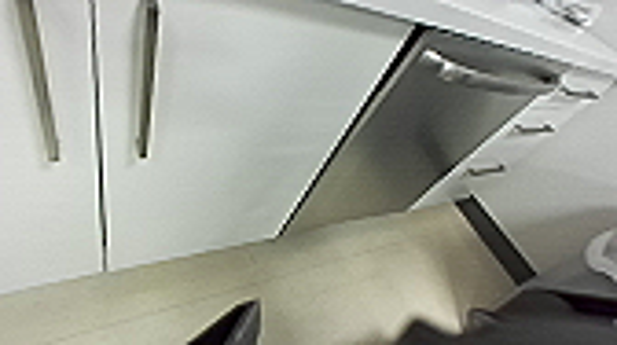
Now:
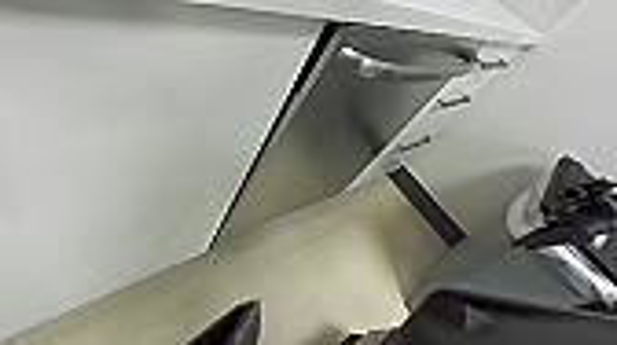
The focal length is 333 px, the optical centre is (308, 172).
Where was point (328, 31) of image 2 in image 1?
[415, 34]
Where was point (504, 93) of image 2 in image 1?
[593, 127]
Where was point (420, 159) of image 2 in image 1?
[492, 189]
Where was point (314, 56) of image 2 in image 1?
[400, 55]
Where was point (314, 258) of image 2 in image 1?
[372, 267]
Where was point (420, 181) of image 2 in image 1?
[490, 213]
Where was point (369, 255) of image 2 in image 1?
[428, 276]
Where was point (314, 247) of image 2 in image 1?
[373, 257]
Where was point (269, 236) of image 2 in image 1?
[332, 239]
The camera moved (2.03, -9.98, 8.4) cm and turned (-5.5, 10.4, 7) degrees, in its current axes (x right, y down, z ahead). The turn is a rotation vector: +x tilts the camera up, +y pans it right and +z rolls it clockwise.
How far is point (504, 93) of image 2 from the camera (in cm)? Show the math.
Match in image 1: (593, 127)
Lens distortion: small
Corrected for the turn = (593, 127) rotated by (5.5, -10.4, -7) degrees = (498, 74)
Parallax in y = 74 - 93 = -19 px
Pixels from centre = 74 - 172 = -98 px
Depth = (focal length · move down - pixels from centre · move ahead) / parallax = (333 · (-9.98) - (-98) · 8.4) / (-19) = (-3323.34 - (-823.2)) / (-19) = -2500.14 / (-19) = 131.6 cm
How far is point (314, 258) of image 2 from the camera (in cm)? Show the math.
Match in image 1: (372, 267)
Lens distortion: small
Corrected for the turn = (372, 267) rotated by (5.5, -10.4, -7) degrees = (319, 227)
Parallax in y = 227 - 258 = -31 px
Pixels from centre = 227 - 172 = 55 px
Depth = (focal length · move down - pixels from centre · move ahead) / parallax = (333 · (-9.98) - 55 · 8.4) / (-31) = (-3323.34 - 462) / (-31) = -3785.34 / (-31) = 122.1 cm
